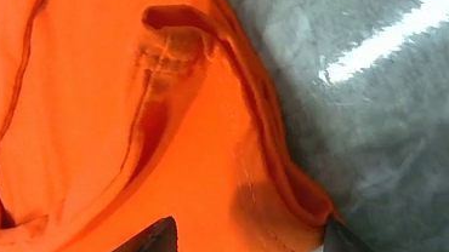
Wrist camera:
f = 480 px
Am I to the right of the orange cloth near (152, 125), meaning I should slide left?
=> yep
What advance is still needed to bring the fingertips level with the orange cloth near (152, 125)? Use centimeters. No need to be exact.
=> 4
